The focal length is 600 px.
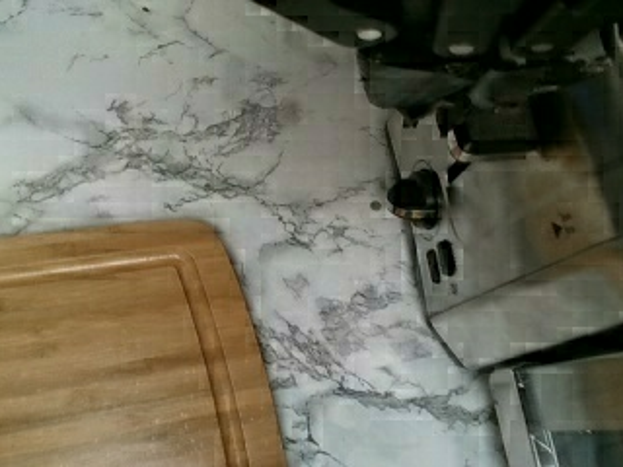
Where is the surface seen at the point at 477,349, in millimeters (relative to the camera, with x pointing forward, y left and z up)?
(269, -75, -52)

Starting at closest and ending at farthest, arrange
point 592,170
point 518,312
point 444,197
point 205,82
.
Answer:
point 592,170, point 518,312, point 444,197, point 205,82

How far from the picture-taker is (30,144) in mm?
317

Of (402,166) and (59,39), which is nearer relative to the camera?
(402,166)

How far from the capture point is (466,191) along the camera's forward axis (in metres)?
0.247

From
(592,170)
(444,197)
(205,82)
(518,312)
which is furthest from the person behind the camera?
(205,82)

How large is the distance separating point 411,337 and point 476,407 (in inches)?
1.91

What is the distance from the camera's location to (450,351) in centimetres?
32.0

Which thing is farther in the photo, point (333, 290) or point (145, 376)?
point (333, 290)

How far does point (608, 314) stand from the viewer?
0.191 meters

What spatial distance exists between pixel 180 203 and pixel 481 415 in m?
0.194

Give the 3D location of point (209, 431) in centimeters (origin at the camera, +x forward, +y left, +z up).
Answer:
(27.2, 4.6, -8.9)

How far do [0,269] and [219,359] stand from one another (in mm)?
107

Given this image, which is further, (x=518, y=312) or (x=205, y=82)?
(x=205, y=82)

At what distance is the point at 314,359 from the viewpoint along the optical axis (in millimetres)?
308

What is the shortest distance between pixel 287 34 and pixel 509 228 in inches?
8.07

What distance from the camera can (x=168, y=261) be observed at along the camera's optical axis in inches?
11.54

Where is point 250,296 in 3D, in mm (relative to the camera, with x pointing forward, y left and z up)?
(312, 32, -33)

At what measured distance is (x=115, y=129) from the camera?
0.328m

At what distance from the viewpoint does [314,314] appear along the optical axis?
1.033 ft

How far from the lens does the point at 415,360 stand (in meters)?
0.316

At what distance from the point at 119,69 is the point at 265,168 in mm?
99

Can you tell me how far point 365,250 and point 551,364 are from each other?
4.76 inches
